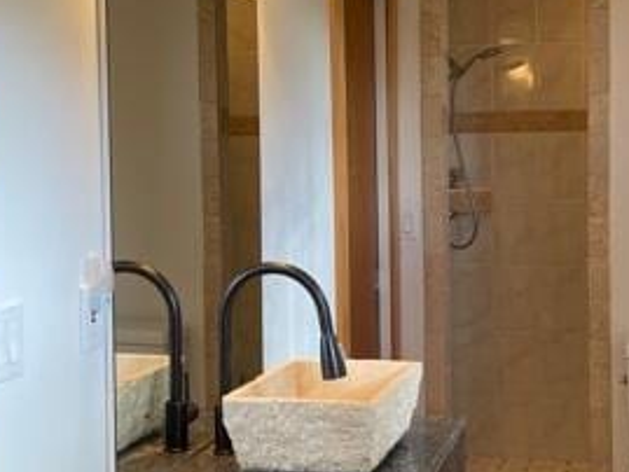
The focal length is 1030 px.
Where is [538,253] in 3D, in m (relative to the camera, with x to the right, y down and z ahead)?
(1.02, 0.08, 4.59)

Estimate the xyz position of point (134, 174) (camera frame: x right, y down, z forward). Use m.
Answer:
(-0.34, -0.12, 1.99)

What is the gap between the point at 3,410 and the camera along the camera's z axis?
1602 mm

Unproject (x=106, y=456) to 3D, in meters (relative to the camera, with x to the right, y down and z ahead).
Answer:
(-0.36, 0.39, 1.88)

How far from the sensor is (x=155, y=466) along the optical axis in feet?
6.84

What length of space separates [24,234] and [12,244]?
34mm

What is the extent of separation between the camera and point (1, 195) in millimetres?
1583

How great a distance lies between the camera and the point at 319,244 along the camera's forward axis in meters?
3.02

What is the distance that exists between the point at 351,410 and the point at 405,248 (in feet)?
6.90

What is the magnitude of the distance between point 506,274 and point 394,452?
258 cm

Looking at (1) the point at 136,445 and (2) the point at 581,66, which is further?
(2) the point at 581,66

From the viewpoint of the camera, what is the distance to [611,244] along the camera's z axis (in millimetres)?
3807

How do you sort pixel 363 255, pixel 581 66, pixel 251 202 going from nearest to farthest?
pixel 251 202, pixel 363 255, pixel 581 66

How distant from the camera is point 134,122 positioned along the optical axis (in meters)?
1.99

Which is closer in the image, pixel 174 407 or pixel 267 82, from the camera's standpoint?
pixel 174 407

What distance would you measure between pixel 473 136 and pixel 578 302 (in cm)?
89

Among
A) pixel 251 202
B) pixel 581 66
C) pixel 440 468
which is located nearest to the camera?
pixel 440 468

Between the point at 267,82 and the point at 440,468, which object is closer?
the point at 440,468

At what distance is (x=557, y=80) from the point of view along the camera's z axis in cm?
450

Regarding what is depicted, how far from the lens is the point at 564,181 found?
452 cm

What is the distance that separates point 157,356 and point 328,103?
48.5 inches

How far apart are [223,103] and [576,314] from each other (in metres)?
2.65

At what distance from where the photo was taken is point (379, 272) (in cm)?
391
